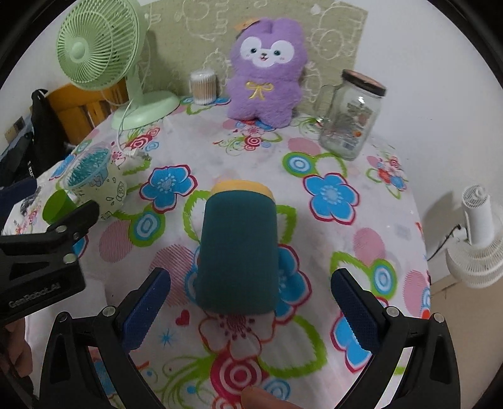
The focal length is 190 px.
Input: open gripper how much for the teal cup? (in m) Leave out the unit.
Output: 0.063
